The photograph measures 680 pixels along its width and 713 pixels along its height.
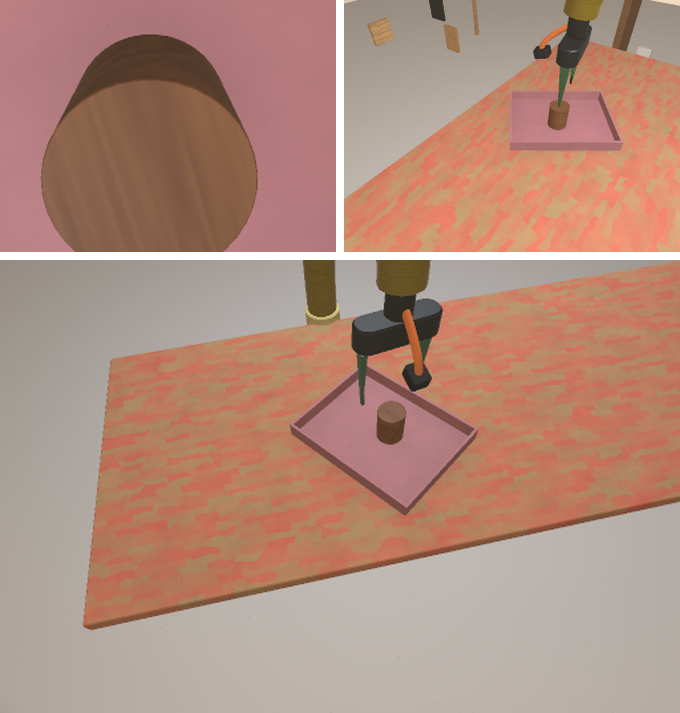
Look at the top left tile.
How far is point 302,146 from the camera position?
0.734 ft

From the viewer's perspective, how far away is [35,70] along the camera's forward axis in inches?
8.33

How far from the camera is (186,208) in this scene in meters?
0.15

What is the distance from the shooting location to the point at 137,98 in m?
0.14

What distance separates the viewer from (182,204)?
0.499 ft

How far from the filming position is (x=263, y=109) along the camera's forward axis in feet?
0.72

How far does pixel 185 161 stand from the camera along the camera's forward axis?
14.8 cm
